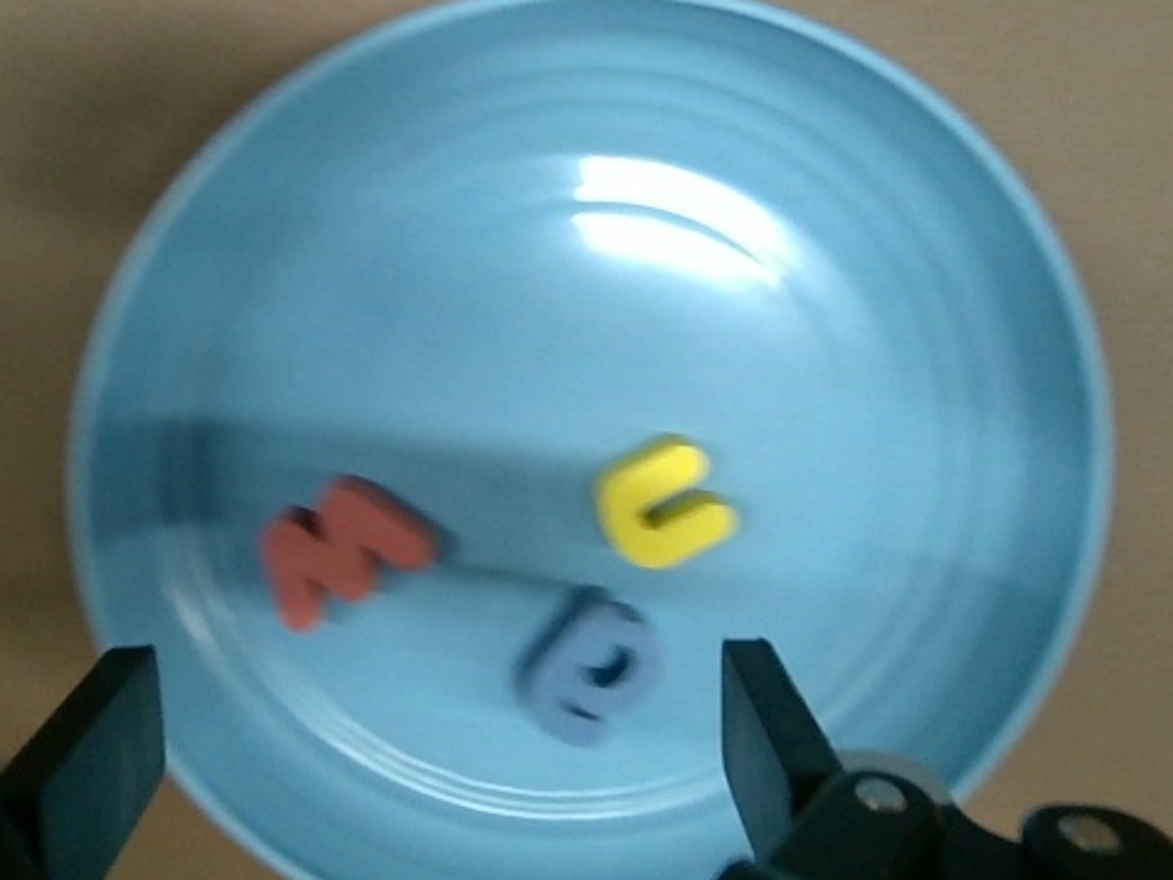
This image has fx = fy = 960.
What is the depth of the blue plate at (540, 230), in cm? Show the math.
Physical span ~ 19.2 cm
Edges: (75, 438), (1110, 438)
Span in pixels = 1110 - 75 = 1035 px
Distance from the camera = focal length * physical span / span in pixels = 960 * 19.2 / 1035 = 17.8 cm
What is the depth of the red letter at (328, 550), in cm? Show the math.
Physical span ~ 3.2 cm
Edges: (271, 582), (405, 509)
Span in pixels = sqrt((405 - 271)**2 + (582 - 509)**2) = 153 px
Distance from the camera = focal length * physical span / span in pixels = 960 * 3.2 / 153 = 20.1 cm
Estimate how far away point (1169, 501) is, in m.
0.212
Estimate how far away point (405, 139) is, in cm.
18.0
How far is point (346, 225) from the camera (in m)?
0.186
